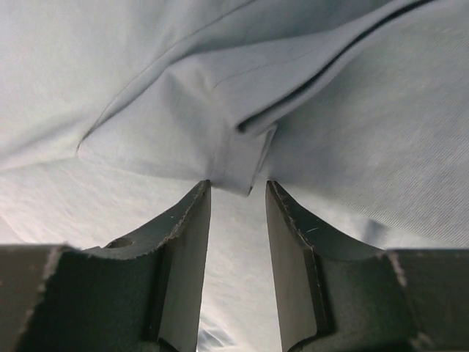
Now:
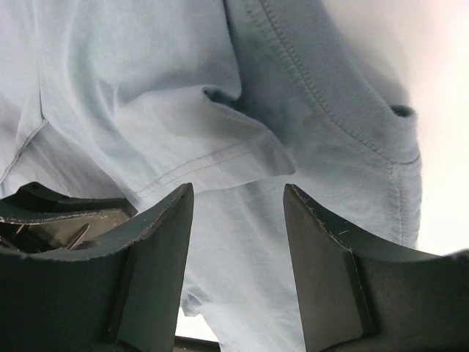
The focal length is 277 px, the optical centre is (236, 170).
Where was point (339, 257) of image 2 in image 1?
on the gripper
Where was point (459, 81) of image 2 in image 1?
out of view
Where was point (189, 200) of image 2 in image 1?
on the gripper
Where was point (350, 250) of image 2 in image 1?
on the gripper
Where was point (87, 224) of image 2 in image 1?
hidden
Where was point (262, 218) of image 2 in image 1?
hidden
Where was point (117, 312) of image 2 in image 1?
on the gripper
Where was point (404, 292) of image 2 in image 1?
on the gripper
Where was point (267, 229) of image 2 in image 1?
hidden
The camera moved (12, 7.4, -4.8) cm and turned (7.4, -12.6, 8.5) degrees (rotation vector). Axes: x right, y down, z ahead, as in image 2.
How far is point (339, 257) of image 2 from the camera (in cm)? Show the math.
Same point in image 1: it moves with the camera, so can't triangulate
Depth by eye: about 7.2 cm
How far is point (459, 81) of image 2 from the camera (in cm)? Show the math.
Same point in image 1: out of view, so can't triangulate
Depth by eye: about 11.5 cm
